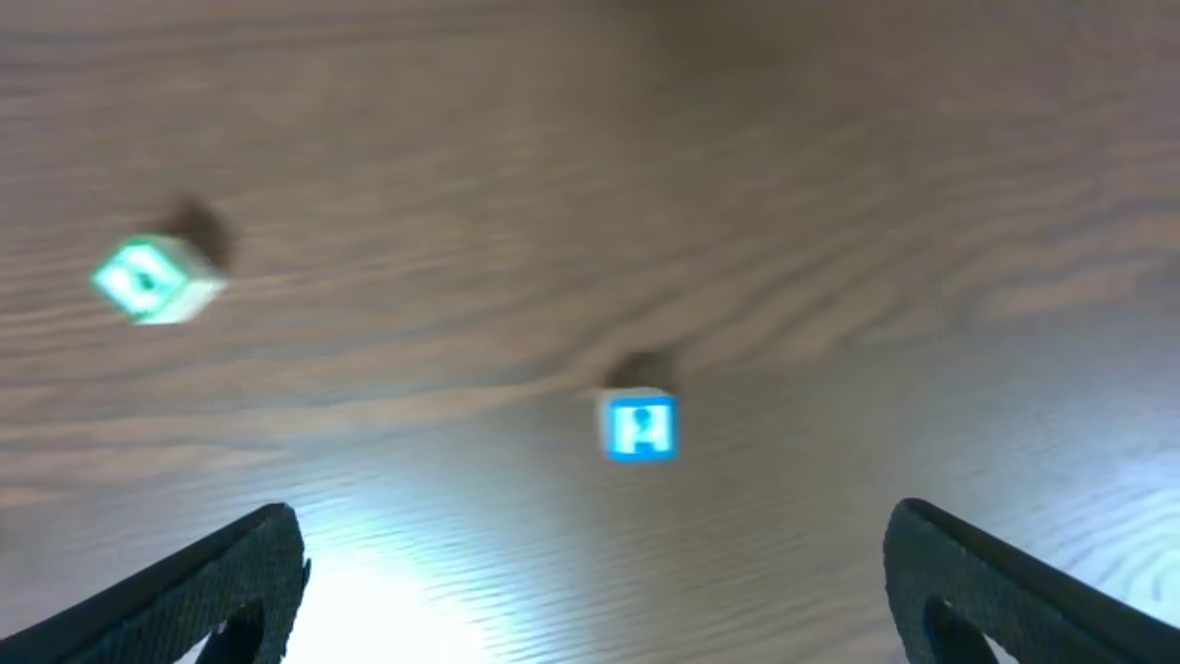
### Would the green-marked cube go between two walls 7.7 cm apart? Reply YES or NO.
YES

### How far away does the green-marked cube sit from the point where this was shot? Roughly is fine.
26 cm

